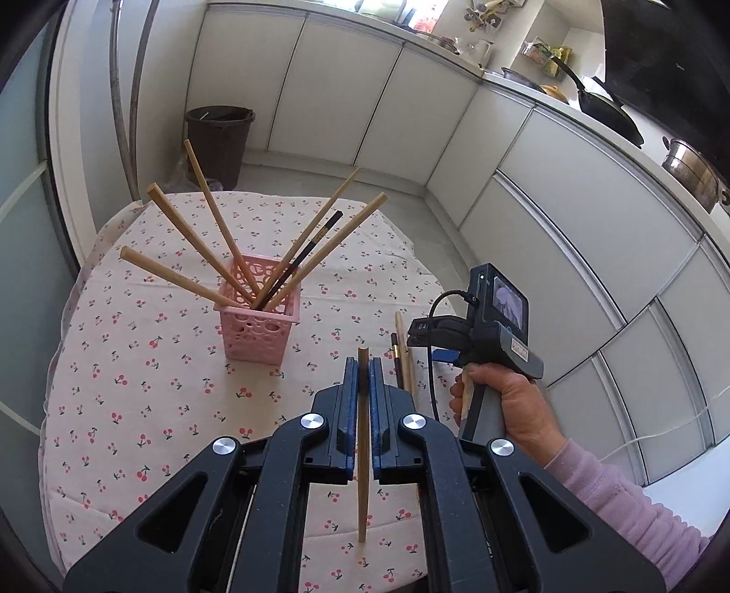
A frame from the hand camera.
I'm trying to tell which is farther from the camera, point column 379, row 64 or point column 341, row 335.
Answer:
Point column 379, row 64
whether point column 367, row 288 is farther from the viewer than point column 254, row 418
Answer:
Yes
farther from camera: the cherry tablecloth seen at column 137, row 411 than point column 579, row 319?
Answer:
No
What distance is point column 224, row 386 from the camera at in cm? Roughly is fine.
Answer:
27 centimetres
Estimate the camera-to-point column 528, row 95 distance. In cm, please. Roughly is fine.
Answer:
70 centimetres
